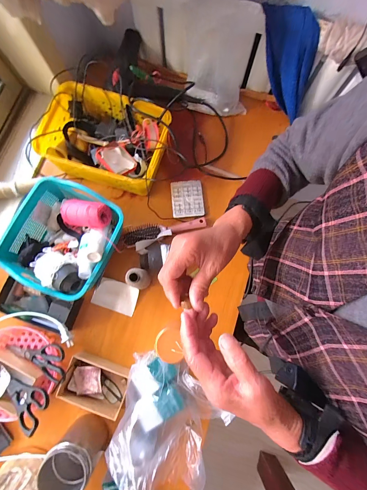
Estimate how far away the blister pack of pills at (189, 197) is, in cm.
65.6
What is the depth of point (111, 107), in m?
0.568
